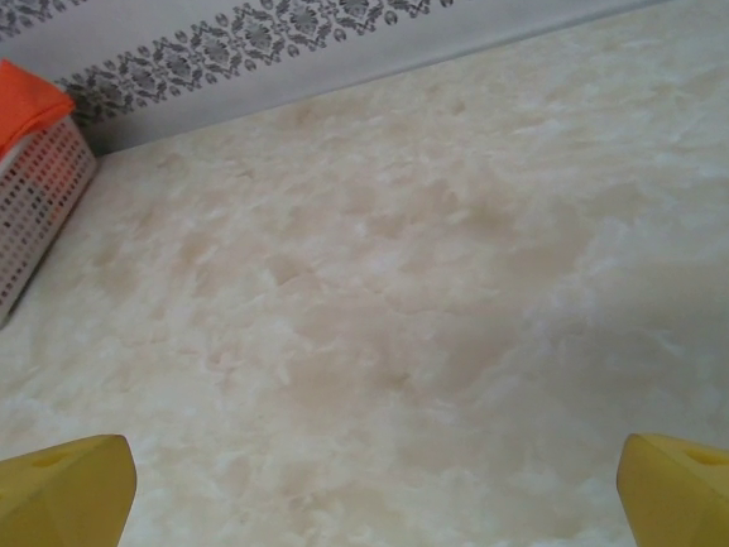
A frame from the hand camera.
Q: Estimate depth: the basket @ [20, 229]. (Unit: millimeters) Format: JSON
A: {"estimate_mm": 559}
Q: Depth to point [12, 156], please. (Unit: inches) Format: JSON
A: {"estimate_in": 21.3}
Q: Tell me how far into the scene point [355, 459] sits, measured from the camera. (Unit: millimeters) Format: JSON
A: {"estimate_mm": 283}
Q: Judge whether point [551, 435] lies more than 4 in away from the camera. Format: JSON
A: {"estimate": true}
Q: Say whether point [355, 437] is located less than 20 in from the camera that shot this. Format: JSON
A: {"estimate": true}
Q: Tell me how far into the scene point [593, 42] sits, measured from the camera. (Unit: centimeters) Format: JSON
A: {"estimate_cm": 41.6}
